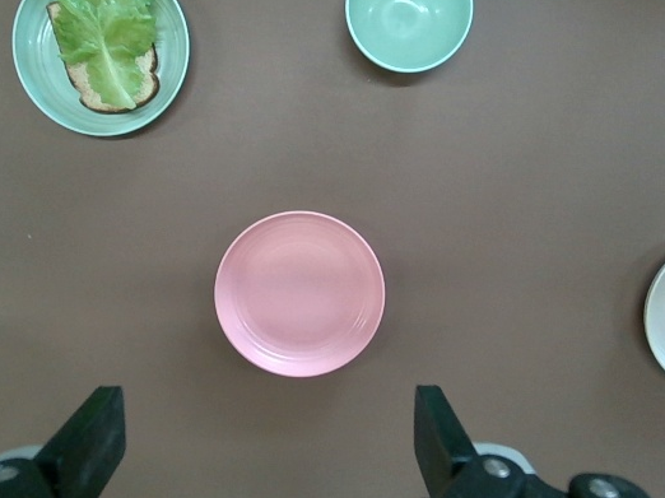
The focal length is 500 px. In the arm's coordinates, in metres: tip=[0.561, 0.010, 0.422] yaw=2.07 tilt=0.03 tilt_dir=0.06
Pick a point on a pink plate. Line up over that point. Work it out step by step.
Pink plate: pixel (300, 294)
Going straight down, the gripper lands at: (298, 221)
Offset right in the picture ≈ -0.001 m
Offset up in the picture ≈ -0.091 m
Picture right, in the arm's axes = (cos(yaw), sin(yaw)) = (cos(2.07), sin(2.07)) = (-0.479, 0.878)
Picture up, in the arm's axes = (-sin(yaw), cos(yaw)) = (-0.878, -0.479)
Move = offset right * picture right + offset up * picture up = -0.001 * (-0.479, 0.878) + (-0.091) * (-0.878, -0.479) = (0.080, 0.043) m
New position = tip + move = (0.561, 0.010) + (0.080, 0.043) = (0.641, 0.053) m
Length of the move = sqrt(0.080^2 + 0.043^2) = 0.091 m
Lined up before moving (within 0.02 m)? 0.091 >= 0.02, so no
